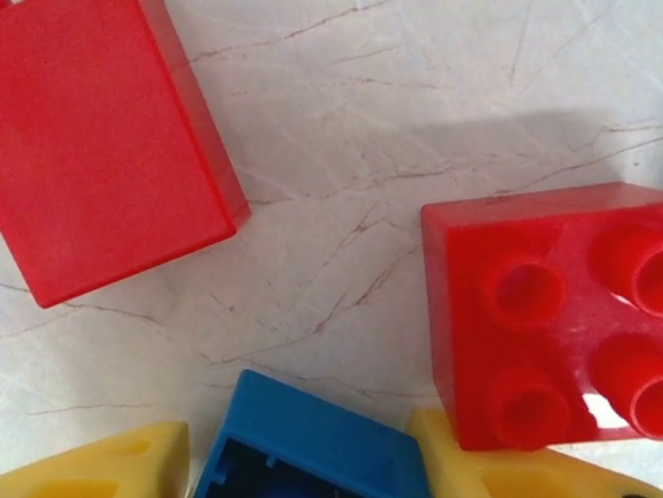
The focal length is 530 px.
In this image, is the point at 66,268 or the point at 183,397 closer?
the point at 66,268

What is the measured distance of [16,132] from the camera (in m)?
0.067

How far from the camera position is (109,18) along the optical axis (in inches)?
2.51

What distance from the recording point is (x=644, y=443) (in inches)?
3.70

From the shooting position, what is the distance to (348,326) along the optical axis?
0.089 metres

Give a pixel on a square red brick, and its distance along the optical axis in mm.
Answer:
[565,310], 69 mm

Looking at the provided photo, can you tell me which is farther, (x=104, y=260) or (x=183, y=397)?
(x=183, y=397)

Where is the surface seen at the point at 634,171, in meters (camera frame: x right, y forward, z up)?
(0.046, 0.083, 0.012)

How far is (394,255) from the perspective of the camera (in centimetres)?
8.6

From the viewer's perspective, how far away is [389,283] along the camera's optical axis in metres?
0.087

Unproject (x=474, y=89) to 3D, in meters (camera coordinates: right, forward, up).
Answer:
(0.021, 0.080, 0.024)

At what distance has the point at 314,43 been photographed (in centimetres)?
7.9

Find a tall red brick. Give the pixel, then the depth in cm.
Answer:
(74, 128), 6.7 cm

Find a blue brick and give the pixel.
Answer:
(303,478)

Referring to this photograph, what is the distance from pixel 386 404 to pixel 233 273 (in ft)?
0.114

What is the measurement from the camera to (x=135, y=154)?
67 mm

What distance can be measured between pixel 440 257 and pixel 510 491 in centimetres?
3.3

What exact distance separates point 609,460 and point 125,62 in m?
0.100
